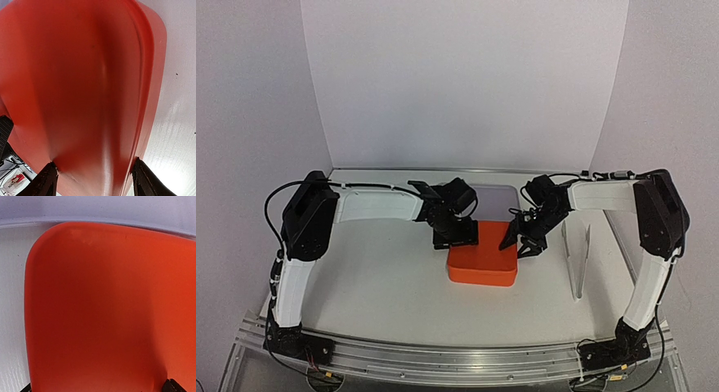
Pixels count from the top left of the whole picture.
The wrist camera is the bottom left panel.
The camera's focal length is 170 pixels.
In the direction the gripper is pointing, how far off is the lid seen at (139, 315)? 8 millimetres
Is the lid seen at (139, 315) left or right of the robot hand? right
